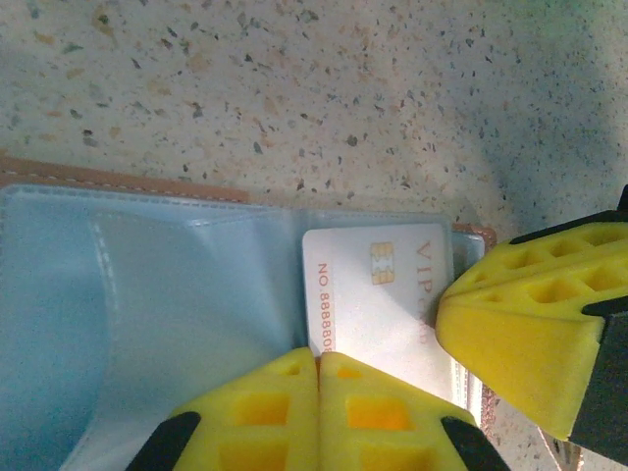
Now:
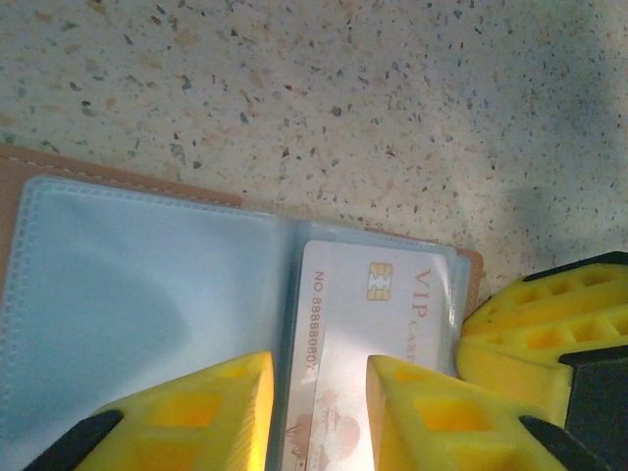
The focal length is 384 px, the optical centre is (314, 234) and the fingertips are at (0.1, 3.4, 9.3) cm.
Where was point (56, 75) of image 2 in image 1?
[55, 101]
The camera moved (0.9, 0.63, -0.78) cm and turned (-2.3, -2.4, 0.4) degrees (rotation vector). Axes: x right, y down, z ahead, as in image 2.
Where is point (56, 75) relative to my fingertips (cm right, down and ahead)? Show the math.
Same point in image 1: (55, 101)
Lens distortion: small, but the parallax is too slight for a reliable depth
Depth by eye ~ 8.6 cm
Right of the camera = (x - centre x) * depth / focal length = (56 - 314) * 8.6 / 384 = -5.8 cm
Down from the camera = (y - centre y) * depth / focal length = (75 - 234) * 8.6 / 384 = -3.6 cm
Offset = (right, down, depth) - fingertips = (-5.8, -3.6, 8.6) - (0.1, 3.4, 9.3) = (-5.9, -7.0, -0.7) cm
Between the fingers? no
